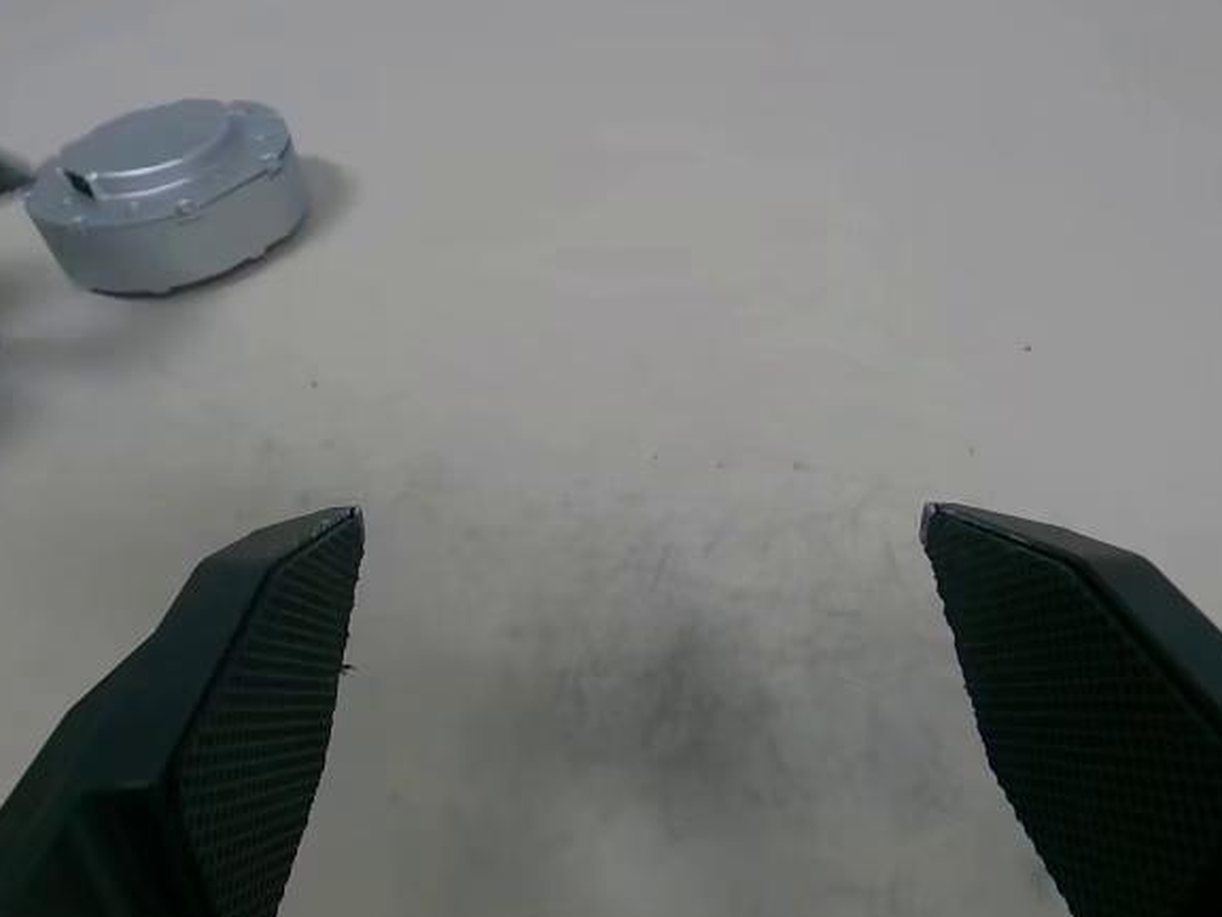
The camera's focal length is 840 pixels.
| the assembly at <170, 192> grasp width (inches) | 3 |
| the assembly at <170, 192> range from camera (inches) | 10 |
